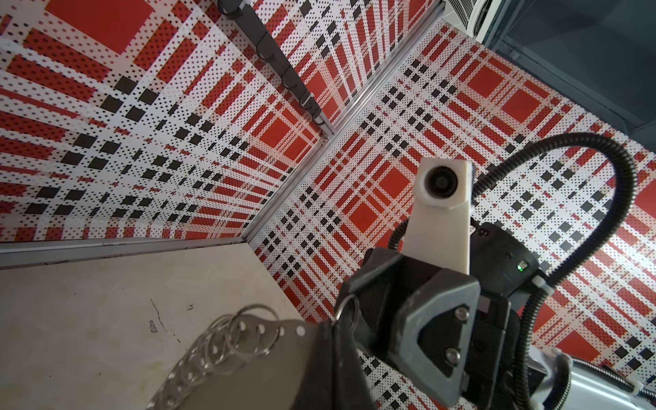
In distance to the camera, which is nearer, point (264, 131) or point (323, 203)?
point (264, 131)

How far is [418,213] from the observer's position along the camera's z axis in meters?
0.17

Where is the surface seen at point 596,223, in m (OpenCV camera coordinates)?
(0.660, 0.049, 0.576)

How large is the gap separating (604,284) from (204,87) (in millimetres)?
975

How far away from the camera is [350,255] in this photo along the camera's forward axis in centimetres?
74.4

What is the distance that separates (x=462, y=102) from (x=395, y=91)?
0.20 meters

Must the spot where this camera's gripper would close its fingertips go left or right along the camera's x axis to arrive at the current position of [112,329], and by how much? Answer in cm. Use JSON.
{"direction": "left", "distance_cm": 32.6}

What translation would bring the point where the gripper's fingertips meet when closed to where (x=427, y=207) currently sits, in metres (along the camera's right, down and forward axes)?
(0.070, -0.047, 0.076)

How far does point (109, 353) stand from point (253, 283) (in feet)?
1.12

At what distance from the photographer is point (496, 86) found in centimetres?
66.1

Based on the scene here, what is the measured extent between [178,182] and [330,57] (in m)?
0.44

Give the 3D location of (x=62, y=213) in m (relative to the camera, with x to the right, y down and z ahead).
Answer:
(-0.456, 0.017, 0.388)

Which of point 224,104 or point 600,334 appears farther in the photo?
point 600,334

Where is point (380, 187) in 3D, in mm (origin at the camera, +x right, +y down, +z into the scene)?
(151, -45, 734)

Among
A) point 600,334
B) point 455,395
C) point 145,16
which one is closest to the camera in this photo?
point 455,395

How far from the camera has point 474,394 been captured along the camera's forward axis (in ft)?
0.46

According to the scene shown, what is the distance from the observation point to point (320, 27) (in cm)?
46.4

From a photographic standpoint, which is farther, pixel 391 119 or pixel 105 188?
pixel 391 119

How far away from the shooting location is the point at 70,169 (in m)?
0.35

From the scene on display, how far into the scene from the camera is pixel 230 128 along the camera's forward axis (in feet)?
1.63

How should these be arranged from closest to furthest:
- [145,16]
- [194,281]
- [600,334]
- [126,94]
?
[145,16]
[126,94]
[194,281]
[600,334]

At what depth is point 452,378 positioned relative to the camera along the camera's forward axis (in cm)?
12.1

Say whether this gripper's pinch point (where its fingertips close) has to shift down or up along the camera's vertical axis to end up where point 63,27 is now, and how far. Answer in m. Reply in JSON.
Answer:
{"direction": "up", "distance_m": 0.228}

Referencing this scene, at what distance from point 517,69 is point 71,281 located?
3.515 feet

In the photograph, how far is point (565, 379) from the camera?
0.783 feet

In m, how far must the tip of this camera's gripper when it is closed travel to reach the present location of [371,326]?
0.07

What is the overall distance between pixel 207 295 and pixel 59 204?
288 mm
